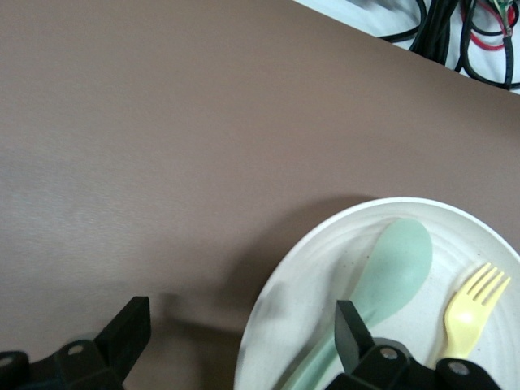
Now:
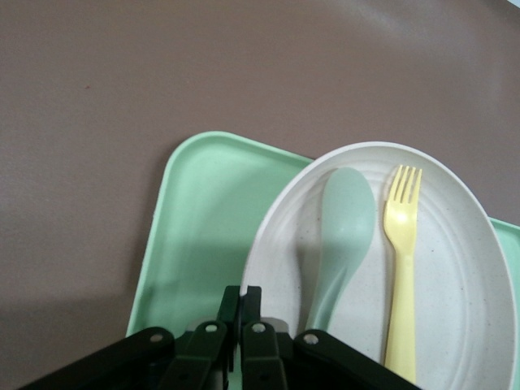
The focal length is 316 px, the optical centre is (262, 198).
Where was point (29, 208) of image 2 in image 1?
out of view
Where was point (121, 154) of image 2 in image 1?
out of view
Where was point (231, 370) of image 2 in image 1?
on the gripper
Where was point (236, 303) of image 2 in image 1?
on the gripper
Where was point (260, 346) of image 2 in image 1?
on the gripper
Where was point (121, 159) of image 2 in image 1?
out of view
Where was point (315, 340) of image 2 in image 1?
on the gripper
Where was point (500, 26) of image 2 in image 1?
out of view
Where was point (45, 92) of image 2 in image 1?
out of view
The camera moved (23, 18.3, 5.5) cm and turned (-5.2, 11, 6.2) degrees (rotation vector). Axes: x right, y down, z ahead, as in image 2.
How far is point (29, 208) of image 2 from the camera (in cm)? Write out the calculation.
In image 1: out of view, so can't triangulate
Estimated depth ≈ 16.7 cm
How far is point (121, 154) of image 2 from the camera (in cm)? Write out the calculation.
In image 1: out of view, so can't triangulate
Estimated depth ≈ 18.7 cm
